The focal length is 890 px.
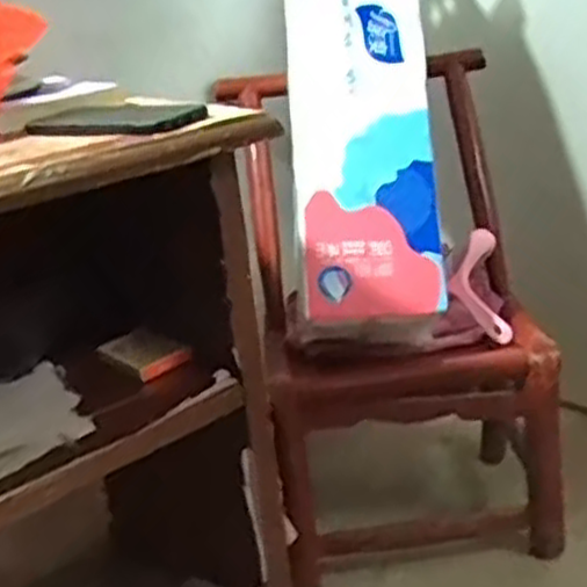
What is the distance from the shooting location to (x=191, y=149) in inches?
30.49

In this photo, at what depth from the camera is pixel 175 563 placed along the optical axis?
121.7cm

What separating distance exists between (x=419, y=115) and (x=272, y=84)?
0.264 meters

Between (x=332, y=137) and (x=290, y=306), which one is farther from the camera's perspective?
(x=290, y=306)

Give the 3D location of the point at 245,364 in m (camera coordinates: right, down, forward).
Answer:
(-0.049, 0.073, 0.918)

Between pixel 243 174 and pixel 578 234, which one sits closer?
pixel 243 174

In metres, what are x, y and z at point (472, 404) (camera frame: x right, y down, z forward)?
(0.242, 0.149, 1.193)

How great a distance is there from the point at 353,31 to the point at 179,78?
0.281 meters

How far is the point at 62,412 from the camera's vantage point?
0.899m

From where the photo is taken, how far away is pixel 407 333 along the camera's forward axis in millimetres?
1141

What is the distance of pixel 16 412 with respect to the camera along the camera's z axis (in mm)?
919

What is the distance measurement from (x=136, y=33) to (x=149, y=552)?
0.716 m

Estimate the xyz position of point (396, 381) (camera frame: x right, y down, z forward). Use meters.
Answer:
(0.136, 0.115, 1.172)

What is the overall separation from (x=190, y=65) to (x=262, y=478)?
0.616m

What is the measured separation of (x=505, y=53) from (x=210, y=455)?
29.89 inches

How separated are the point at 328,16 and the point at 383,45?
3.12 inches

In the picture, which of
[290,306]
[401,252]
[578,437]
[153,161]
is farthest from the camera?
[578,437]

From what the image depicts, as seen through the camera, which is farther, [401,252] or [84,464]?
[401,252]

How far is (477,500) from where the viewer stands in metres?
1.383

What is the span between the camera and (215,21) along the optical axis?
1259 mm

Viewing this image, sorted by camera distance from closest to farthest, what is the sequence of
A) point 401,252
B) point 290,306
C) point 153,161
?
point 153,161 < point 401,252 < point 290,306

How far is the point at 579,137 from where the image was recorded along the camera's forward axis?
59.64 inches

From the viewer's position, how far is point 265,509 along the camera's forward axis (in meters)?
0.977
